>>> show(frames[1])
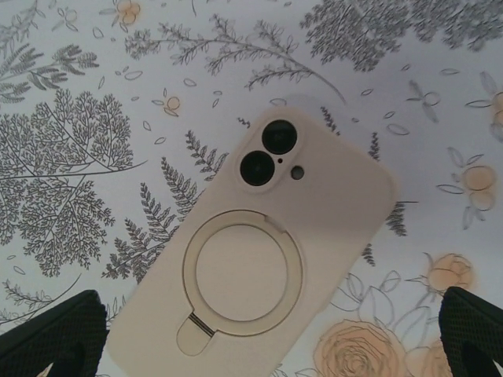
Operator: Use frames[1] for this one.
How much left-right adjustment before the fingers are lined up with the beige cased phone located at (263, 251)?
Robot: 6 millimeters left
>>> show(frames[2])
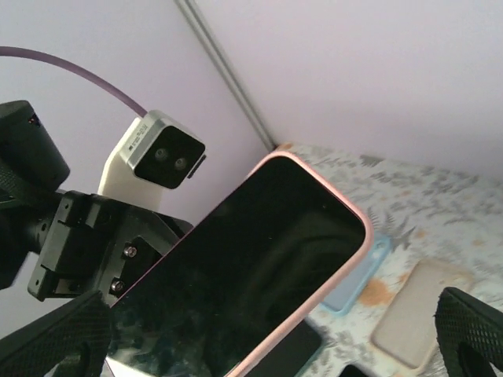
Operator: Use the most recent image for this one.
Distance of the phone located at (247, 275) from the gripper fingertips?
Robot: approximately 71 millimeters
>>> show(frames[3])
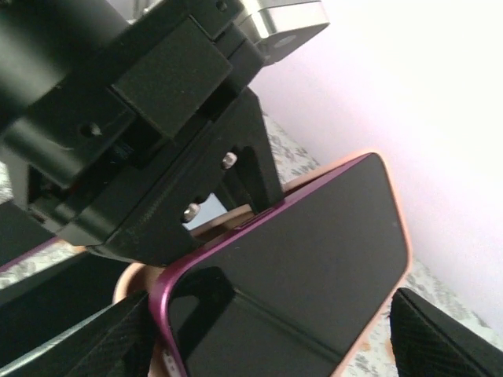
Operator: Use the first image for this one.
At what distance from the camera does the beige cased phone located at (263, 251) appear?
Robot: approximately 154 millimeters
